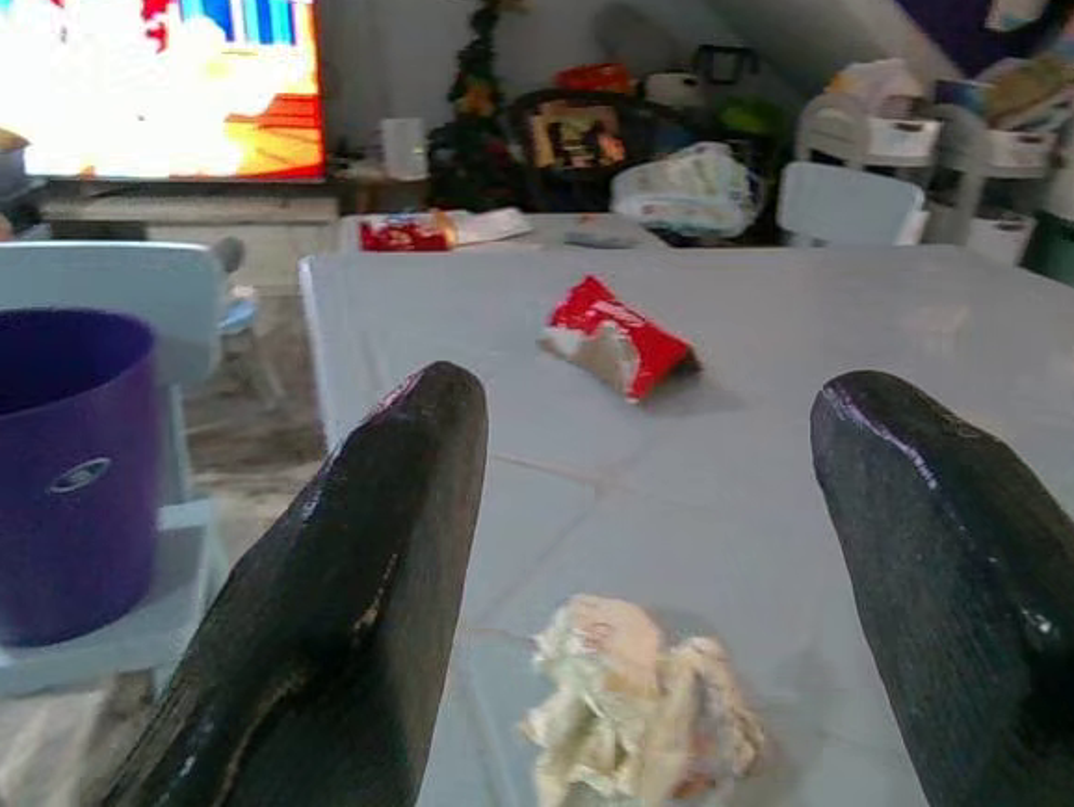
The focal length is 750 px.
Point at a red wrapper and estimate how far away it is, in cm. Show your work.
Location: (599, 333)
Opposite edges: (599, 377), (643, 316)
Apparent size = sqrt((643 - 599)^2 + (377 - 316)^2) = 75 px
Real size ≈ 4.6 cm
Depth = focal length * real size / apparent size = 750 * 4.6 / 75 = 46.0 cm
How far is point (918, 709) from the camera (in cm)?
7.2
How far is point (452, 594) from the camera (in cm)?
7.9
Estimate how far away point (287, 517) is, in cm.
6.7
